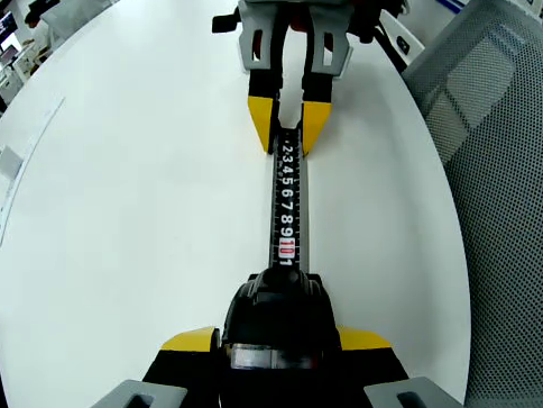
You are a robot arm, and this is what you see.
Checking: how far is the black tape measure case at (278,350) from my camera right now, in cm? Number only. 7.4
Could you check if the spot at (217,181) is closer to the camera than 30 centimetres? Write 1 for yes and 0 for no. 1
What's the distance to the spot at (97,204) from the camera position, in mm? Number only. 196
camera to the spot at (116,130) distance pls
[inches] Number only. 9.4
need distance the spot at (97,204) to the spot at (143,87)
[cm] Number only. 18.3
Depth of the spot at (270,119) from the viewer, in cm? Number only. 18.1
